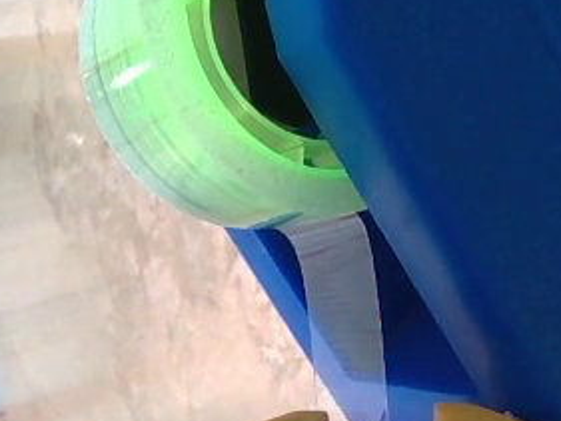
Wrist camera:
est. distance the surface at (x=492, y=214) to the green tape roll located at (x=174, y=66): 1.4in
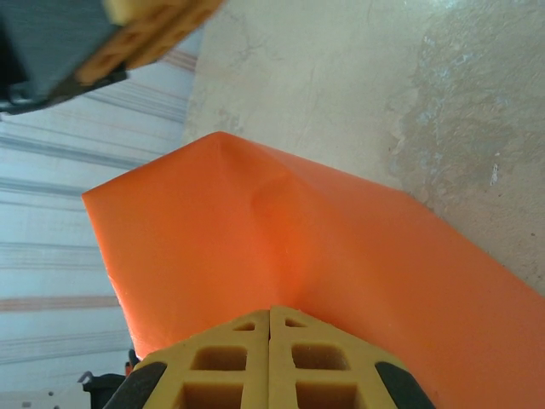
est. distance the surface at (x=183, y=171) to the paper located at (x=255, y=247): 1.6in
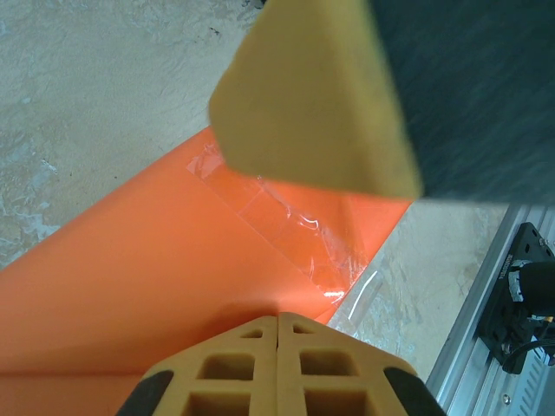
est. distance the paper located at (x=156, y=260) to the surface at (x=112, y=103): 8.0in
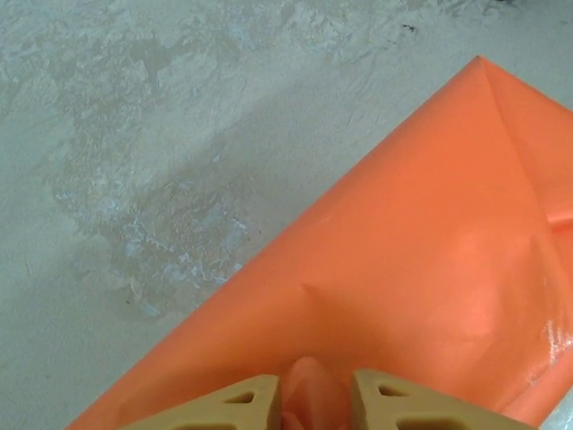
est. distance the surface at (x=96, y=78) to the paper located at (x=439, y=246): 11.1in
